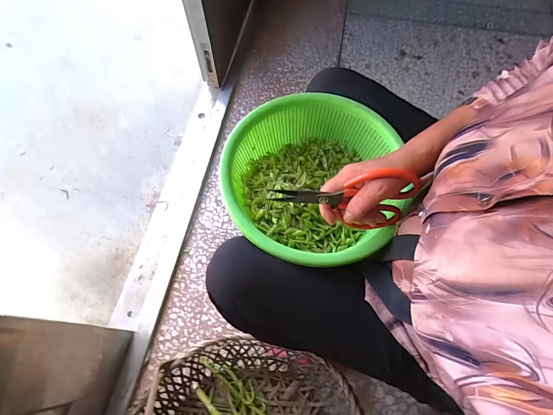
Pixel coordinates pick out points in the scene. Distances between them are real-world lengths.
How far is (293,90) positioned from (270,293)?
88.3 cm

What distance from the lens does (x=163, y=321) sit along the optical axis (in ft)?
2.558

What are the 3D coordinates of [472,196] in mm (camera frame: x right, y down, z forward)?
(170, -10, 267)

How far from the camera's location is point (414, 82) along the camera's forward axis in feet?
3.729

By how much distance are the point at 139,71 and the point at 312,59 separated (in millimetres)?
673

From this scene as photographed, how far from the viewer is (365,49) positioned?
3.925ft

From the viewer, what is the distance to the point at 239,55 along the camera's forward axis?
111.4 cm

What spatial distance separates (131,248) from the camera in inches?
34.38

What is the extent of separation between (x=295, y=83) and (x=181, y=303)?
823 millimetres

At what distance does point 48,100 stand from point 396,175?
1.265 meters

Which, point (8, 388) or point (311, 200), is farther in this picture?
point (8, 388)

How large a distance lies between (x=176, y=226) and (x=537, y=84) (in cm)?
82.5

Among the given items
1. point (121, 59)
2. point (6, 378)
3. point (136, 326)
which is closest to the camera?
point (6, 378)

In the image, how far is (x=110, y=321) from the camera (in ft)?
2.538

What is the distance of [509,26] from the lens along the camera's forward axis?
132.8 cm

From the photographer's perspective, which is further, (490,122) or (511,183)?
(490,122)

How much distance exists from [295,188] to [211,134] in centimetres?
60.5

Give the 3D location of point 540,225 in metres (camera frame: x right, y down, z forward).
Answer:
(0.173, 0.012, 0.202)

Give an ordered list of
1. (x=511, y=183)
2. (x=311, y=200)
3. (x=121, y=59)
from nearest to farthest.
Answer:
(x=511, y=183)
(x=311, y=200)
(x=121, y=59)

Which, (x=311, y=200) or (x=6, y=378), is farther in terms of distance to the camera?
(x=6, y=378)

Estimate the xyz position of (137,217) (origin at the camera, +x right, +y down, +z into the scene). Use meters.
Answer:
(-0.410, 0.029, 0.908)

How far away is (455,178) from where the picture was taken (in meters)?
0.292

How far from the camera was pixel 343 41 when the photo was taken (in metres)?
1.242
